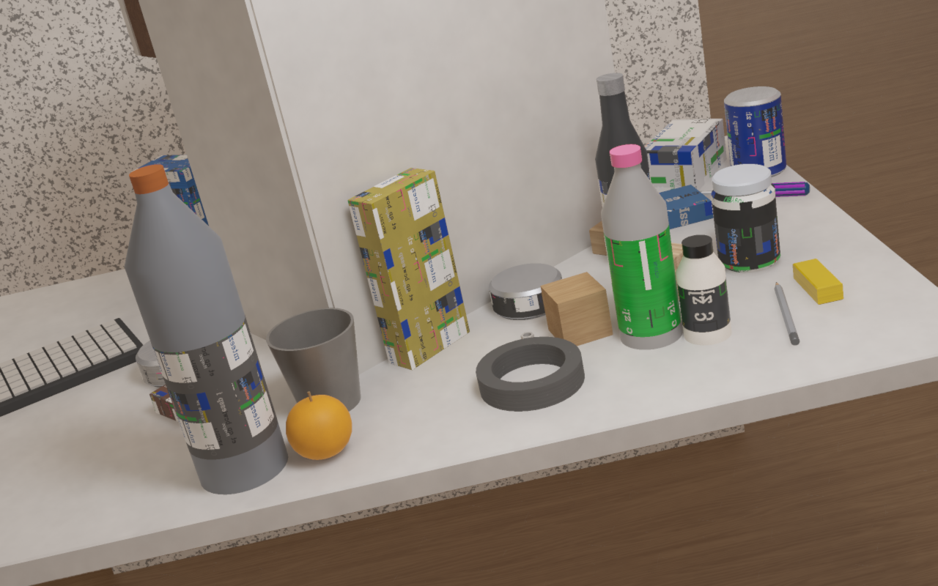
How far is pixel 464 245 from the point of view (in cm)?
129.3

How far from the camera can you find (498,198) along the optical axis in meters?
1.311

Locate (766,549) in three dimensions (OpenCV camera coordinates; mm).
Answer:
(498, 428, 1879)

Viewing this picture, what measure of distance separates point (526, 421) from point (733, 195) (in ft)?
1.196

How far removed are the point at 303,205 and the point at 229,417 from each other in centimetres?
24.0

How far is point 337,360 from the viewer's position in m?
1.128

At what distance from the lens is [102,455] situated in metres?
1.181

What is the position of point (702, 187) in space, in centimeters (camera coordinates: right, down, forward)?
(31.9, -14.5, 153.6)

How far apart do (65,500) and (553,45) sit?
2.399 ft

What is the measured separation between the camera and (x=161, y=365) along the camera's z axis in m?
1.022

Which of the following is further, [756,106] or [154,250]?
[756,106]

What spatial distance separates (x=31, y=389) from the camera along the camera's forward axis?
1329 mm

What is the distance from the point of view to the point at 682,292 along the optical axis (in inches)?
44.57

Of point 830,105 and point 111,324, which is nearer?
point 111,324

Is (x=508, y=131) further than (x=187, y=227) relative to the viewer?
Yes

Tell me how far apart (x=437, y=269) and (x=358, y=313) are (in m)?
0.098

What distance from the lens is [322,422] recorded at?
105.6cm
